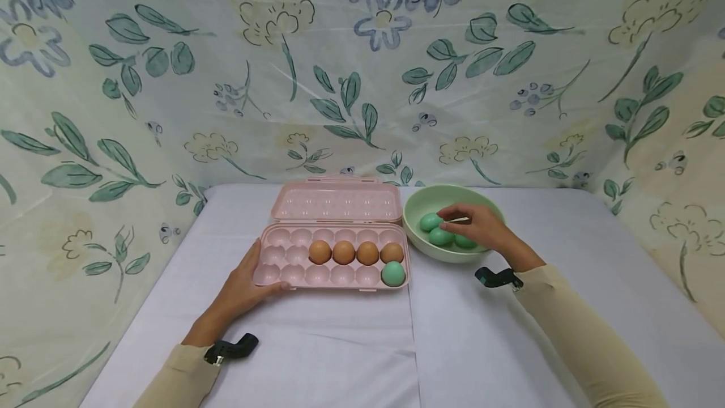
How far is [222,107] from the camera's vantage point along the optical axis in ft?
1.844

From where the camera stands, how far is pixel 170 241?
57.2cm

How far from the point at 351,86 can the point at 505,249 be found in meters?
0.425

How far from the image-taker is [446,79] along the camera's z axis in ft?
1.710

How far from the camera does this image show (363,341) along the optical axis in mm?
439

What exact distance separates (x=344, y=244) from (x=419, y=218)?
0.186 metres

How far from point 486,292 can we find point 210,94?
69.6cm

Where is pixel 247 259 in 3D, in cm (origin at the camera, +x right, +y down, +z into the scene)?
(-20.5, 11.6, 49.7)

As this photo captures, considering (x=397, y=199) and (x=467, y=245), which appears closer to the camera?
(x=467, y=245)

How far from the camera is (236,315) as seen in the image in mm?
438

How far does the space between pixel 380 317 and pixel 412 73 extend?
0.503m

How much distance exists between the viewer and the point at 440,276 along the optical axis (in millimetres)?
532

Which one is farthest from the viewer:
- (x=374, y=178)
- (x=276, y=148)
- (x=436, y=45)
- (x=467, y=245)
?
(x=374, y=178)

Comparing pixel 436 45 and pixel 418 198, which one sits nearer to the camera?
pixel 436 45

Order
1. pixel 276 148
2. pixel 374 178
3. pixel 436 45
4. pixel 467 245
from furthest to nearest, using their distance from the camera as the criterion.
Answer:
pixel 374 178
pixel 276 148
pixel 467 245
pixel 436 45

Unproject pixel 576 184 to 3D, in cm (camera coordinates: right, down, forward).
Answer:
(60.1, -5.8, 72.9)

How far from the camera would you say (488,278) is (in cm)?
44.3

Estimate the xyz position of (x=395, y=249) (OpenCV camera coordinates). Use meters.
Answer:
(0.075, 0.100, 0.522)

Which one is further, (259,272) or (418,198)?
(418,198)

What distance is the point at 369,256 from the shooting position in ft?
1.714

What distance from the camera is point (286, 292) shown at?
48.9 cm

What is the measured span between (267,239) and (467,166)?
524 millimetres

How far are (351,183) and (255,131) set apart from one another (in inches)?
10.61
